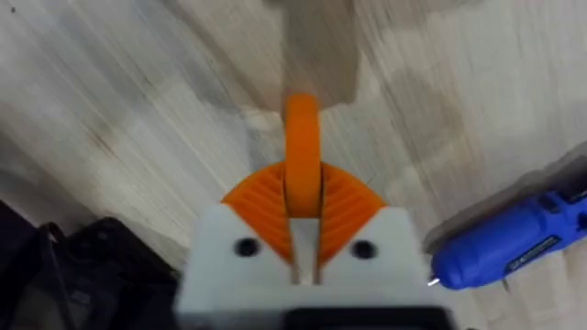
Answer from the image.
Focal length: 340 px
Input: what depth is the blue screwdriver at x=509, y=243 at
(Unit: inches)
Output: The camera is 10.3 in from the blue screwdriver at x=509, y=243.
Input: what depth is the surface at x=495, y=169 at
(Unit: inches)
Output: The camera is 10.7 in from the surface at x=495, y=169.
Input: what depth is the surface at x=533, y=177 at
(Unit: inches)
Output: The camera is 10.9 in from the surface at x=533, y=177.
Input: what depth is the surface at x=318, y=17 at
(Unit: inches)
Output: The camera is 8.4 in from the surface at x=318, y=17.
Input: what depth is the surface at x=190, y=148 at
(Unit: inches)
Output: The camera is 10.2 in from the surface at x=190, y=148.
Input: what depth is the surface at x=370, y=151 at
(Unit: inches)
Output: The camera is 10.3 in from the surface at x=370, y=151.
